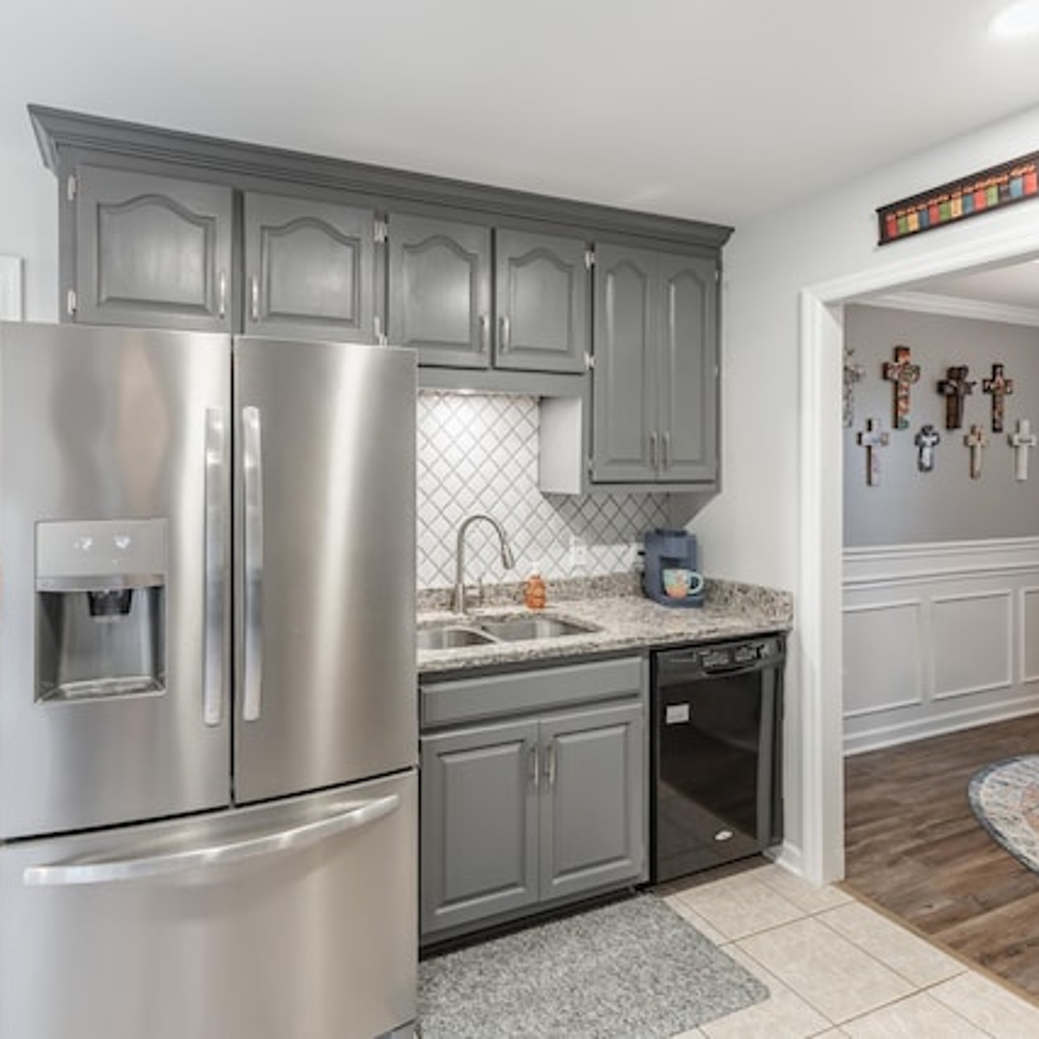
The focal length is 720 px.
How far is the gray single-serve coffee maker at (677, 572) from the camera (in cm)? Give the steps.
Edge pixels: (673, 529), (673, 606)
Actual span ≈ 32.9 cm
Span in pixels = 606 - 529 = 77 px
Distance from the camera = focal length * actual span / span in pixels = 720 * 32.9 / 77 = 307.6 cm
